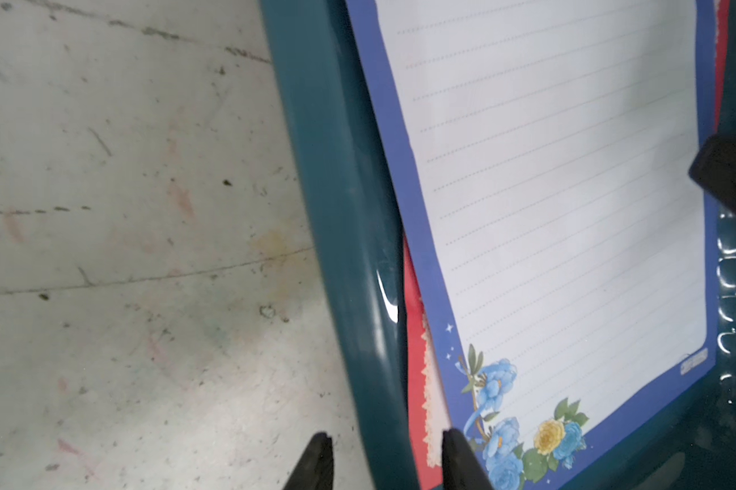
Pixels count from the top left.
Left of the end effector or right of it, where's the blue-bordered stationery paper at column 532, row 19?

Right

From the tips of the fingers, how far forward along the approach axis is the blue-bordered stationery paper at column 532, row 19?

3.5 in

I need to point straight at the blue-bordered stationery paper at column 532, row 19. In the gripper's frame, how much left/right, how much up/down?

2.0 in to the right, 3.6 in up

